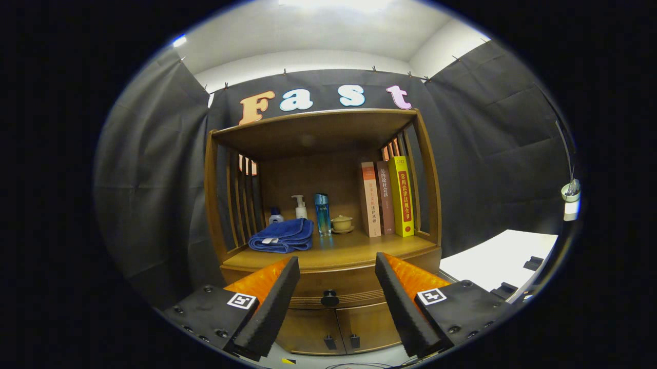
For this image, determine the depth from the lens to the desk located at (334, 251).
Looking through the camera, the desk located at (334, 251) is about 0.424 m away.
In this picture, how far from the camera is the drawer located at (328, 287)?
The z-distance from the camera to the drawer located at (328, 287) is 0.314 m.
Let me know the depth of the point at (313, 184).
The camera's distance to the point at (313, 184) comes out to 0.702 m.
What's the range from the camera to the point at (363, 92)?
From the lens, the point at (363, 92) is about 1.064 m away.
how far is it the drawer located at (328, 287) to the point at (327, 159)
A string stretched from the drawer located at (328, 287) to the point at (327, 159) would measure 0.566 m.
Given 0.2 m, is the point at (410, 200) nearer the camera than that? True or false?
false
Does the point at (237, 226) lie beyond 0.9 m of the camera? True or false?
false
